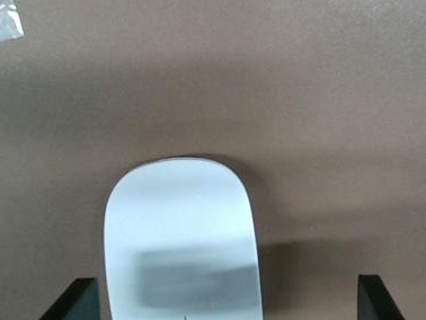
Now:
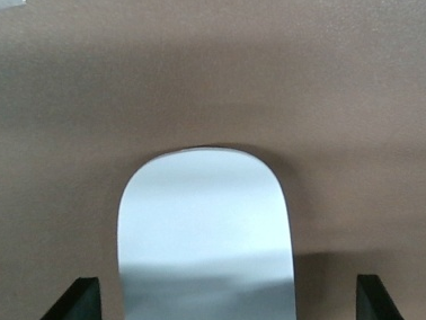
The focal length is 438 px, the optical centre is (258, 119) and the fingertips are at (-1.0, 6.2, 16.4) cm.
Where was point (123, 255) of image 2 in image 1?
[109, 254]
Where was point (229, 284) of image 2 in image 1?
[199, 277]
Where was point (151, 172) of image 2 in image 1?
[133, 180]
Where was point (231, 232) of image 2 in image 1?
[204, 232]
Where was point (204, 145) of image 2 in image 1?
[180, 156]
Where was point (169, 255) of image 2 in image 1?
[149, 252]
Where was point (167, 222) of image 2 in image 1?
[147, 223]
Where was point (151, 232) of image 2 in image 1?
[134, 233]
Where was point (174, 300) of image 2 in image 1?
[154, 293]
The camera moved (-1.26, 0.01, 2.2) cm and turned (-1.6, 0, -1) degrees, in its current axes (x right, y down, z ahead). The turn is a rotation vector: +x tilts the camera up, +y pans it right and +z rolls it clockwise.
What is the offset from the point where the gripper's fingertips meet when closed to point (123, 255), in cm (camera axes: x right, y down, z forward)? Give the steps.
In image 1: (109, 254)
Lens distortion: small
Corrected for the turn = (109, 254) rotated by (1.6, 0, 1) degrees = (108, 238)
Shift in y = 238 - 255 = -17 px
Pixels from centre = 238 - 119 = 119 px
Depth = (focal length · move down - pixels from centre · move ahead) / shift = (438 · 0.01 - 119 · 2.2) / (-17) = (4.38 - 261.8) / (-17) = -257.42 / (-17) = 15.1 cm
Right of the camera = (x - centre x) · depth / focal length = (123 - 258) · 15.1 / 438 = -4.7 cm
Down from the camera = (y - centre y) · depth / focal length = (255 - 119) · 15.1 / 438 = 4.7 cm
From the fingertips = (right, down, depth) - fingertips = (-4.7, 4.7, 15.1) - (-1.0, 6.2, 16.4) = (-3.7, -1.5, -1.3) cm
If I closed now, would that point be between the fingertips? maybe
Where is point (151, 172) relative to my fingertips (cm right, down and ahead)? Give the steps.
In image 1: (133, 180)
Lens distortion: small
Corrected for the turn = (133, 180) rotated by (1.6, 0, 1) degrees = (132, 165)
Shift in x = 132 - 151 = -19 px
Pixels from centre = 132 - 258 = -126 px
Depth = (focal length · move right - pixels from centre · move ahead) / shift = (438 · (-1.26) - (-126) · 2.2) / (-19) = (-551.88 - (-277.2)) / (-19) = -274.68 / (-19) = 14.5 cm
Right of the camera = (x - centre x) · depth / focal length = (151 - 258) · 14.5 / 438 = -3.5 cm
Down from the camera = (y - centre y) · depth / focal length = (172 - 119) · 14.5 / 438 = 1.8 cm
From the fingertips = (right, down, depth) - fingertips = (-3.5, 1.8, 14.5) - (-1.0, 6.2, 16.4) = (-2.5, -4.4, -1.9) cm
If I closed now, would that point be between the fingertips? no
